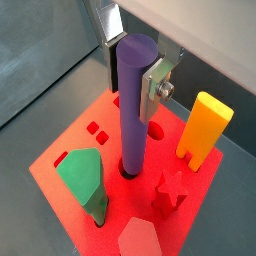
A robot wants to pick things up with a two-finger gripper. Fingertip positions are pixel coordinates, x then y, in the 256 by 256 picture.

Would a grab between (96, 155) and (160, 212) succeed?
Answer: No

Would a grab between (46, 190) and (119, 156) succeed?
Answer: Yes

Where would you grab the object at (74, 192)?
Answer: [[60, 206], [113, 165]]

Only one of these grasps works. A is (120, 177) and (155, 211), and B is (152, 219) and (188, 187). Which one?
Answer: B

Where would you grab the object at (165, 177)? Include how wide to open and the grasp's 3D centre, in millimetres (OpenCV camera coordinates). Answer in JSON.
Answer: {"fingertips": [[149, 180], [186, 216]], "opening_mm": 57, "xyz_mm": [56, 70, 208]}

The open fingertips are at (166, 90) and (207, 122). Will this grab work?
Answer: No

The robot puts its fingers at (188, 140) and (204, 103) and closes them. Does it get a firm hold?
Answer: Yes

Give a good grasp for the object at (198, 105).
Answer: [[184, 114], [225, 137]]

